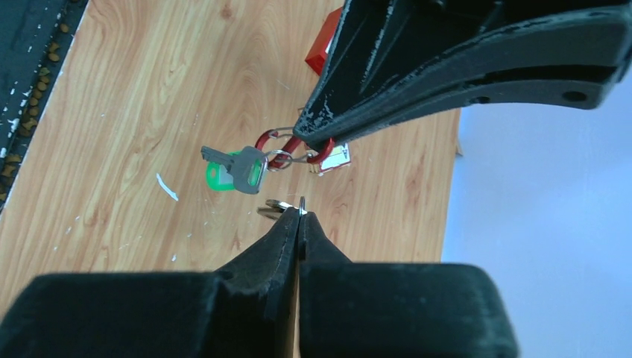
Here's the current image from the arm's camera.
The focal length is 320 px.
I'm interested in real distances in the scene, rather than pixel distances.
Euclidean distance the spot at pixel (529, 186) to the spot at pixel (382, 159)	323 millimetres
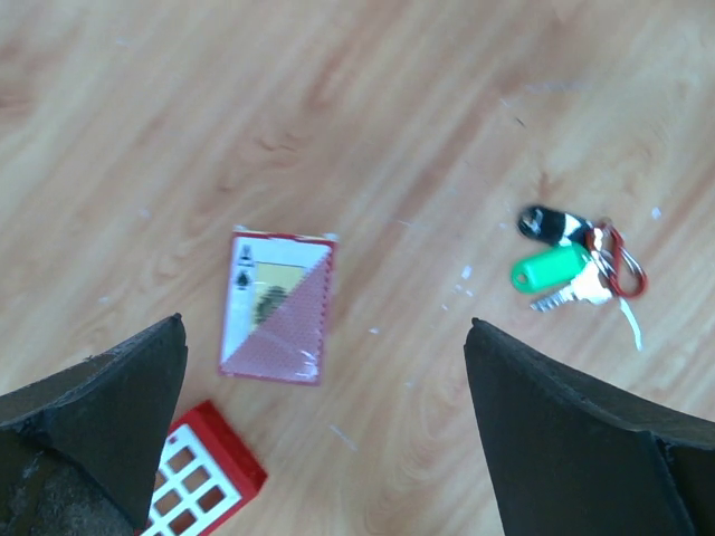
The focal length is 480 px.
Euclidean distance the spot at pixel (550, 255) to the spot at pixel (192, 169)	242 millimetres
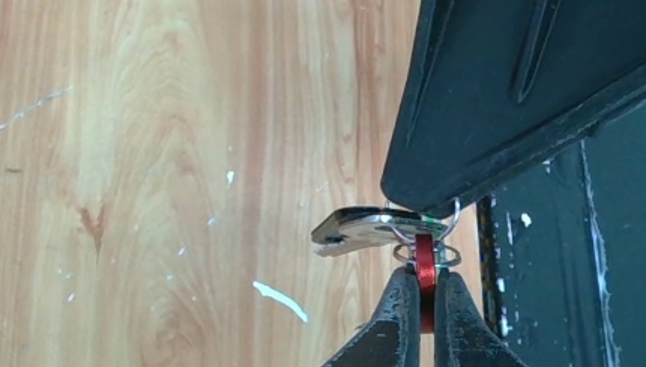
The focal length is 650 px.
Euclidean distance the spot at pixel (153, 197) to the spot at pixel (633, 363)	281 millimetres
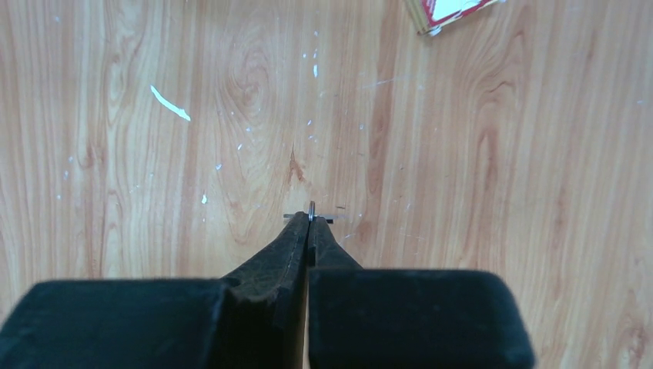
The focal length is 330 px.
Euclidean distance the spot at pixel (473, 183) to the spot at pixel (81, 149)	298 millimetres
